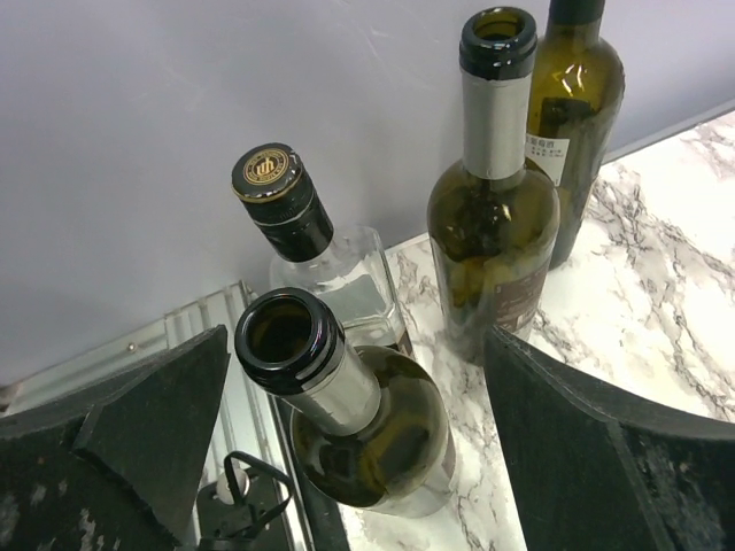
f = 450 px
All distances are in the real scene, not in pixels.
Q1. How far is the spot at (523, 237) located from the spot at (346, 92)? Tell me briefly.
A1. Straight line: 19.2 cm.

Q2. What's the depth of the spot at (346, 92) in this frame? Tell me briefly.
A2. 34.6 cm from the camera.

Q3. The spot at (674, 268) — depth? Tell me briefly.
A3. About 40.4 cm from the camera.

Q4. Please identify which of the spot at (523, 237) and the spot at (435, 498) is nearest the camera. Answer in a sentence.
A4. The nearer one is the spot at (523, 237).

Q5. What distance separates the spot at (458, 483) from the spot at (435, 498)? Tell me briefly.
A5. 7.6 cm

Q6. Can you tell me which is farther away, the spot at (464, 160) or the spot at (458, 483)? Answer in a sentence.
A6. The spot at (458, 483) is more distant.

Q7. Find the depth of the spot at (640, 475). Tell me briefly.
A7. 6.1 cm.

